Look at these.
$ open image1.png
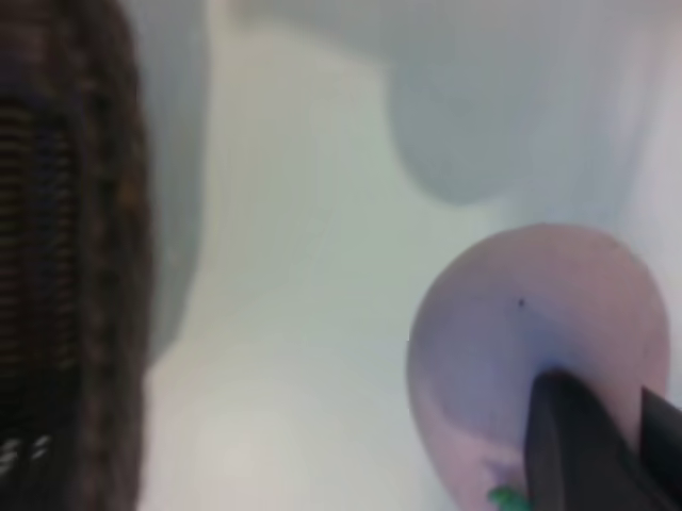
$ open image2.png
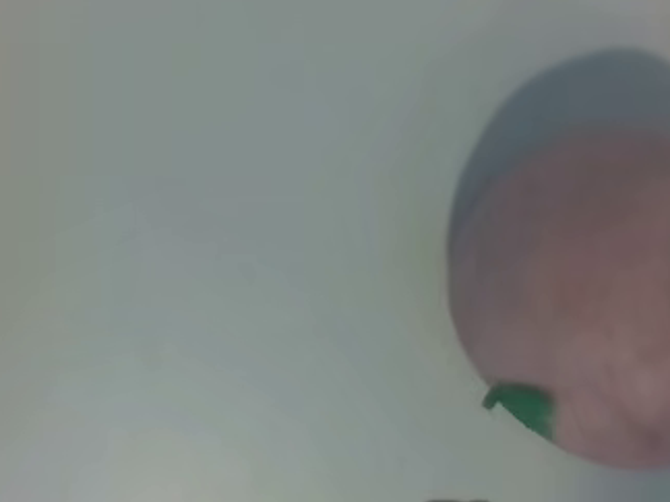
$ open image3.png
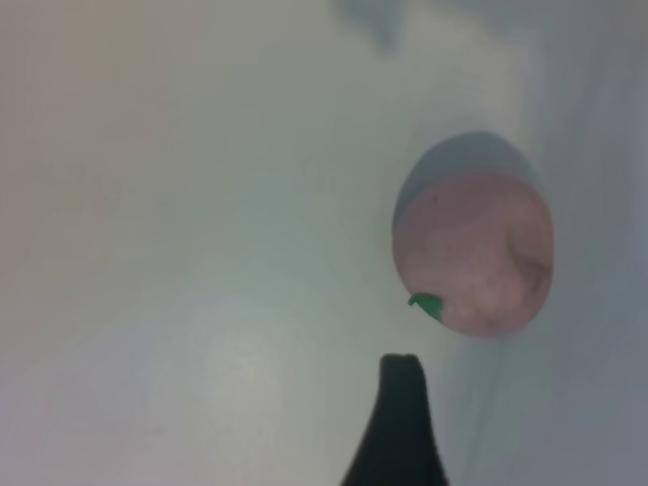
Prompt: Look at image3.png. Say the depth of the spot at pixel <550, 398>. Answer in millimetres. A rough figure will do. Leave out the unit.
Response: 264

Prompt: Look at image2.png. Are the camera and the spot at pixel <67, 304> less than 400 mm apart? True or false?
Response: True.

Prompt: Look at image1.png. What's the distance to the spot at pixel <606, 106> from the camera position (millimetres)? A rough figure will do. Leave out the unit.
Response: 296

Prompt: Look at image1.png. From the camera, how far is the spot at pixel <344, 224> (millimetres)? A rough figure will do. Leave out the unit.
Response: 283

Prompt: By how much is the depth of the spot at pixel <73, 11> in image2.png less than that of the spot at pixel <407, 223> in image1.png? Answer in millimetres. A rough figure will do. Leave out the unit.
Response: 52

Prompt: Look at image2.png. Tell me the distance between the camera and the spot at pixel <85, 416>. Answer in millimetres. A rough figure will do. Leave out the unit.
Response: 250

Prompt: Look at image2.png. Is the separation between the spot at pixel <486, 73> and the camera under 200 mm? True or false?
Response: False.

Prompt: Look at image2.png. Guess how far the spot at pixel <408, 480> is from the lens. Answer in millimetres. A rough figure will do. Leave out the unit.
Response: 258

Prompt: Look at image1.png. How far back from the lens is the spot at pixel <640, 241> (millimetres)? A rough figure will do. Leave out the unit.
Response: 302

